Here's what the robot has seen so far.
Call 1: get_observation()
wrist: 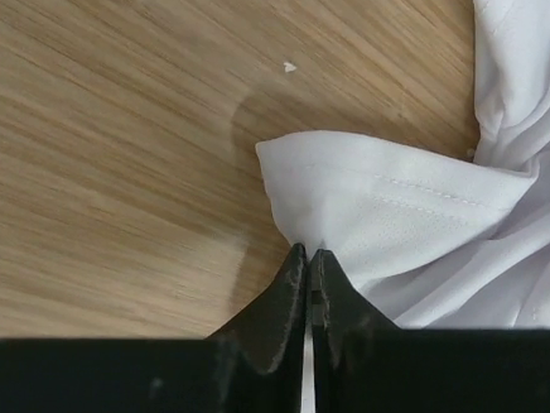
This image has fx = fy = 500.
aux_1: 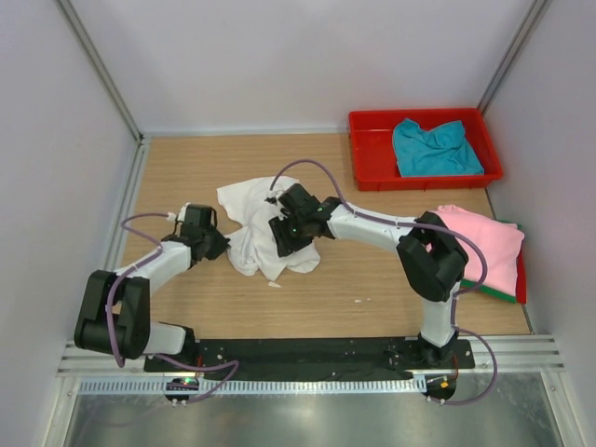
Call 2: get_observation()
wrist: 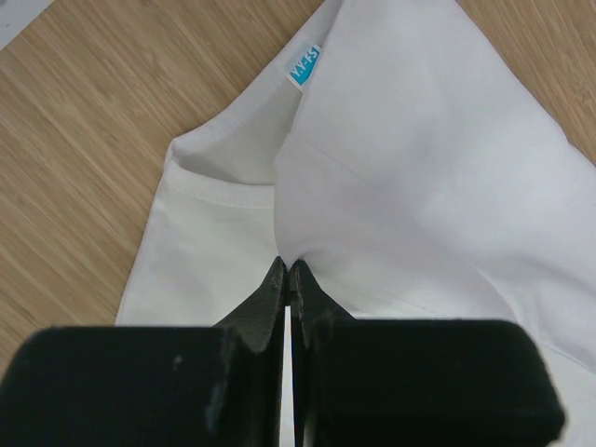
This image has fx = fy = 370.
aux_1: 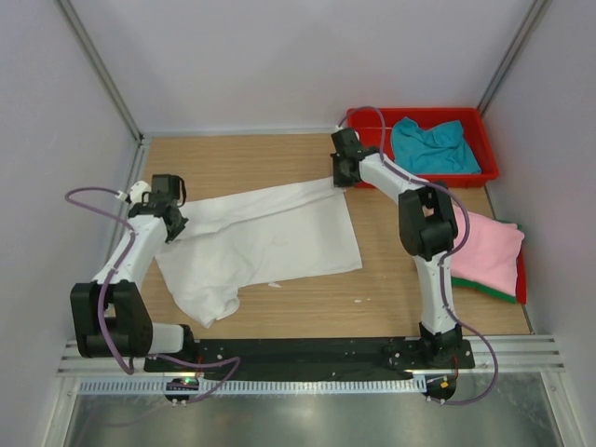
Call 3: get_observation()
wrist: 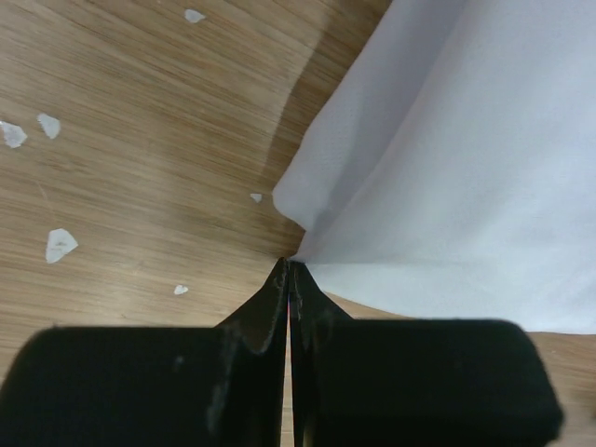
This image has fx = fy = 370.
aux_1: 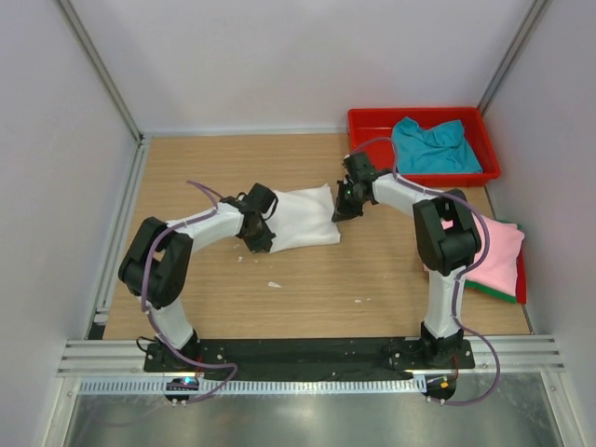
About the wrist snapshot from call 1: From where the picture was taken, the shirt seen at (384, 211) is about sixteen centimetres away.
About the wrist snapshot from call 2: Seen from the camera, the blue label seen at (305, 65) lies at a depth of twenty-one centimetres.
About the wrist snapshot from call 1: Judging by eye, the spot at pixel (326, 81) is fifteen centimetres from the camera.
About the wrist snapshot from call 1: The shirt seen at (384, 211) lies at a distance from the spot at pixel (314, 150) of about three centimetres.
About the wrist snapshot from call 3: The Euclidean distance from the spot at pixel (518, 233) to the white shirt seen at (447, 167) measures six centimetres.
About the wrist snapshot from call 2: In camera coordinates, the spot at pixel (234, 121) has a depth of twenty-two centimetres.
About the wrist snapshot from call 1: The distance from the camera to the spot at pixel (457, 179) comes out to sixteen centimetres.
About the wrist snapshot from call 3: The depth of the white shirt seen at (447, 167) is thirteen centimetres.
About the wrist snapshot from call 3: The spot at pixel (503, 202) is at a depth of fifteen centimetres.
